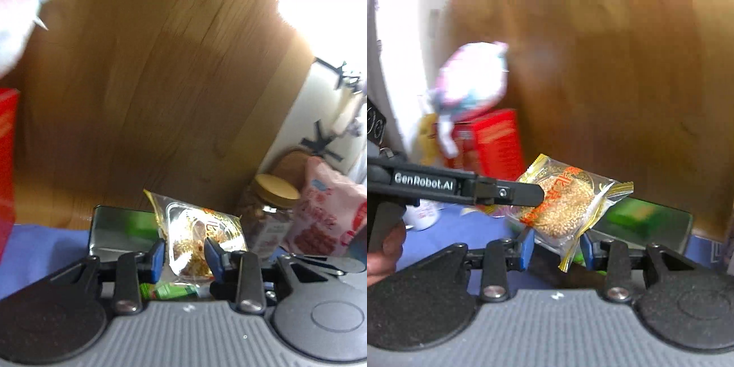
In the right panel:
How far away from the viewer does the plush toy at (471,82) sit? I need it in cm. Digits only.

28.3

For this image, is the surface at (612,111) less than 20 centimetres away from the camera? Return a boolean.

False

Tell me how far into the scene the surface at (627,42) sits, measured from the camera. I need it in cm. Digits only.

20.7

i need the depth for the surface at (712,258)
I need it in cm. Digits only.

21.8

